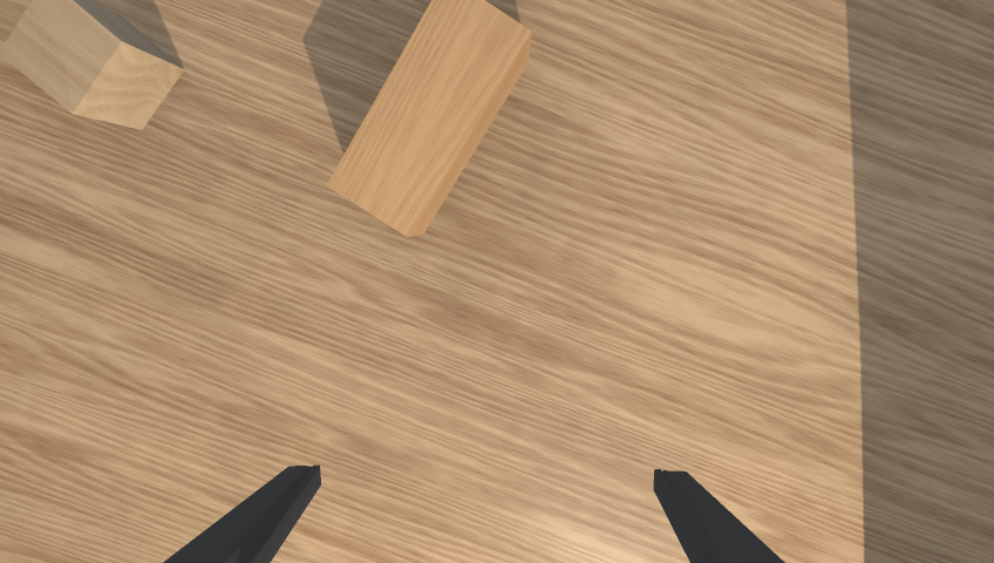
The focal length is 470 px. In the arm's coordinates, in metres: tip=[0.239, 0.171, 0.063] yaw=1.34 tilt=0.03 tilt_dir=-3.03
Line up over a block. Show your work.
Block: at (433, 113)
Going straight down, the gripper lands at: (499, 348)
Gap right in the image ≈ -0.024 m
Gap up in the image ≈ 0.100 m
Image right, in the arm's axes = (cos(yaw), sin(yaw)) = (cos(1.34), sin(1.34)) = (0.229, 0.973)
Image up, in the arm's axes = (-sin(yaw), cos(yaw)) = (-0.973, 0.229)
Move = gap right * image right + gap up * image up = -0.024 * (0.229, 0.973) + 0.100 * (-0.973, 0.229) = (-0.103, 0.000) m
New position = tip + move = (0.239, 0.171) + (-0.103, 0.000) = (0.136, 0.171) m
Length of the move = sqrt((-0.103)^2 + 0.000^2) = 0.103 m
Lined up before the move (within 0.02 m)? 0.103 >= 0.02, so no
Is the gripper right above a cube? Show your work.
Cube: at (92, 61)
Going straight down, the gripper lands at: (499, 348)
Gap right in the image ≈ -0.151 m
Gap up in the image ≈ 0.120 m
Image right, in the arm's axes = (cos(yaw), sin(yaw)) = (cos(1.34), sin(1.34)) = (0.229, 0.973)
Image up, in the arm's axes = (-sin(yaw), cos(yaw)) = (-0.973, 0.229)
Move = gap right * image right + gap up * image up = -0.151 * (0.229, 0.973) + 0.120 * (-0.973, 0.229) = (-0.151, -0.119) m
New position = tip + move = (0.239, 0.171) + (-0.151, -0.119) = (0.088, 0.052) m
Length of the move = sqrt((-0.151)^2 + (-0.119)^2) = 0.192 m
Lined up (within 0.02 m)? 0.192 >= 0.02, so no
